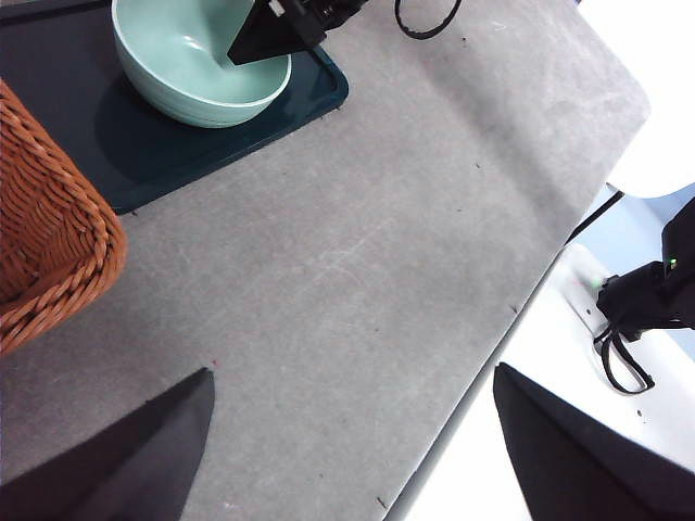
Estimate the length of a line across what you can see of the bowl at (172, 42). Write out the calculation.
Actual span ≈ 11.7 cm
Edge pixels: (122, 64), (290, 64)
Apparent span = 290 − 122 = 168 px
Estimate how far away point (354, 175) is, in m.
0.43
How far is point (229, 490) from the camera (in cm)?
28.2
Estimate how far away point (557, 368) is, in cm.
45.2
